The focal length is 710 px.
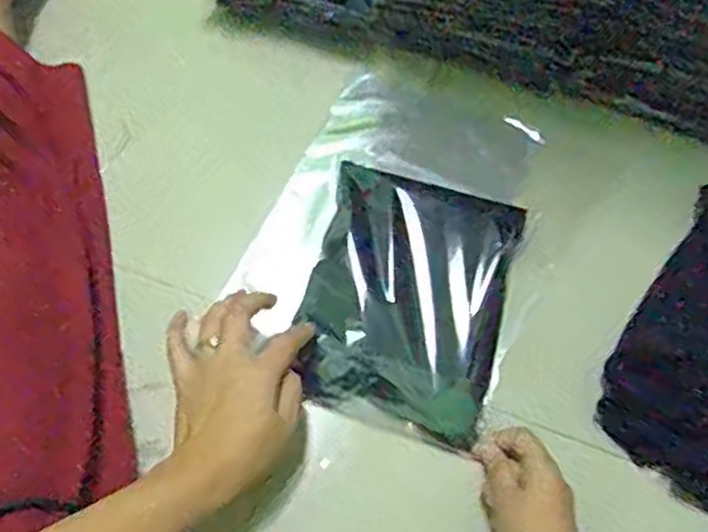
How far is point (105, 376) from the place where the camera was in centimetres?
52.4

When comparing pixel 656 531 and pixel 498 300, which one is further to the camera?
pixel 656 531

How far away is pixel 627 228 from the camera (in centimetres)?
60.7

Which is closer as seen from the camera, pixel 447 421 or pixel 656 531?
pixel 447 421

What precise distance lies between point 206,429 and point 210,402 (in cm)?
1.8

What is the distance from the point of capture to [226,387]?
1.522 ft

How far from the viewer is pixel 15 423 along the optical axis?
0.442m

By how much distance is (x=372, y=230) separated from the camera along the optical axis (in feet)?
1.838

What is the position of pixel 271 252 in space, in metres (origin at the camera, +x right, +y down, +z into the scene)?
(-0.068, -0.011, 0.584)

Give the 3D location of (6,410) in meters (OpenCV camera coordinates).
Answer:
(-0.219, 0.091, 0.441)

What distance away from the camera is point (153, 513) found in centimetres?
41.2

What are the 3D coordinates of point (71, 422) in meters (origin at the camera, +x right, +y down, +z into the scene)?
(-0.192, 0.106, 0.477)

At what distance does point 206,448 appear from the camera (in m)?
0.444

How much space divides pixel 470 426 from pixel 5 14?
52.0 cm

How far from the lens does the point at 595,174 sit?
61.3 cm

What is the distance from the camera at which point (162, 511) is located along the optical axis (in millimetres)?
414

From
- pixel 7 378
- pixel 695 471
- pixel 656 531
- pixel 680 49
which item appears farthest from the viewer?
pixel 656 531

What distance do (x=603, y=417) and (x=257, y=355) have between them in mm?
257

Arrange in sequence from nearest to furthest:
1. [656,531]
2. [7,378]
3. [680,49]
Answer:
[7,378]
[680,49]
[656,531]

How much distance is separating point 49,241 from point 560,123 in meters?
0.430

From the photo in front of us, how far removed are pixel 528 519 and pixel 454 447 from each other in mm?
84

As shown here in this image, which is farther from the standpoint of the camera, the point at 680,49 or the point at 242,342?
the point at 680,49

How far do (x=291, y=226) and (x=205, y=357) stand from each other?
15.9 centimetres
